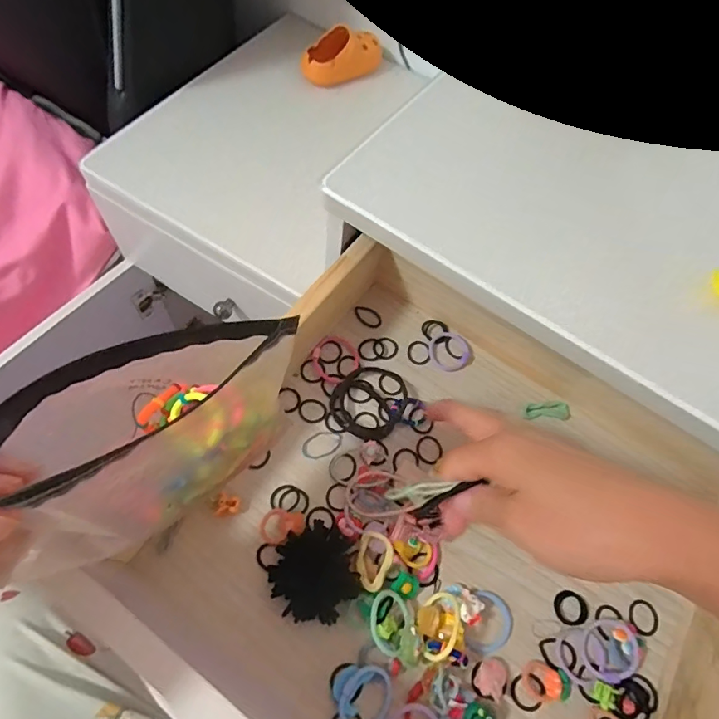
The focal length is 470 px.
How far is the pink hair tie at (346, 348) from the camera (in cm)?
37.8
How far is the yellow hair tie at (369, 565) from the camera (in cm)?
30.0
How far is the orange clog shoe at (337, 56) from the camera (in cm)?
60.3
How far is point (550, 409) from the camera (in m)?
0.371
